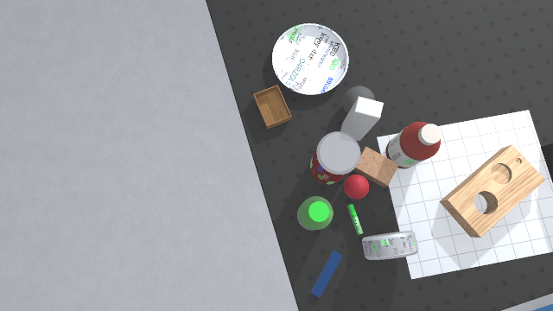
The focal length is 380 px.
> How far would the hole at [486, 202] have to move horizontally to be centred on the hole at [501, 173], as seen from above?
0.059 meters
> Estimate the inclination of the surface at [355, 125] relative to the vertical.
0 degrees
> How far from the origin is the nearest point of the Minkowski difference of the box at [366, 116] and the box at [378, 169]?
0.016 meters
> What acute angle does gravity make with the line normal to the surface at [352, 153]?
0 degrees
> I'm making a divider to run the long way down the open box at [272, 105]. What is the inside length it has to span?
0.062 meters
